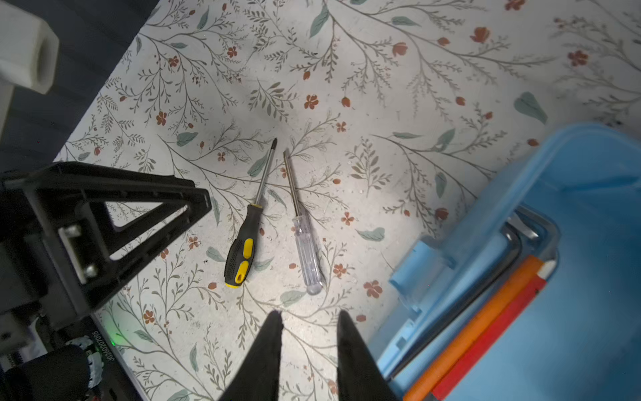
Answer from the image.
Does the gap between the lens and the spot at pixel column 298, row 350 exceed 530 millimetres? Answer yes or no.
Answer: No.
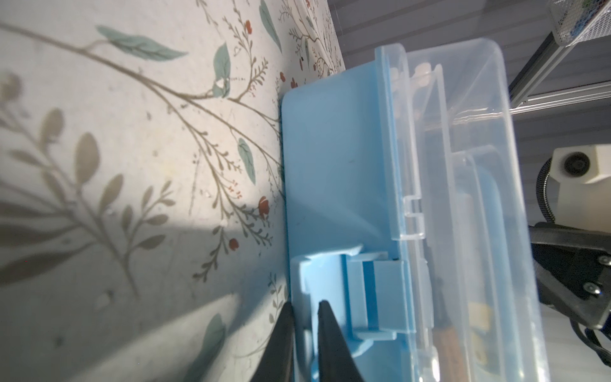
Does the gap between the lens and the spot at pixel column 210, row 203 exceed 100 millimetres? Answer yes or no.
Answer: No.
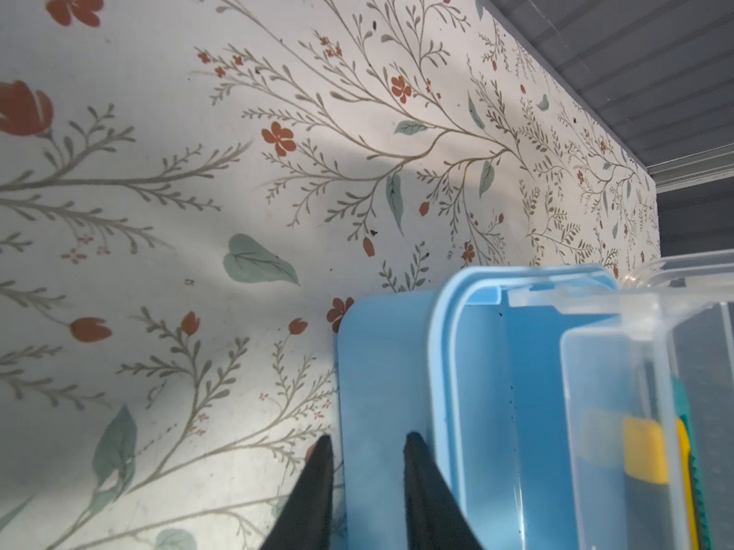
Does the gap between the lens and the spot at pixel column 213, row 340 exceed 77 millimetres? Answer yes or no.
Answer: Yes.
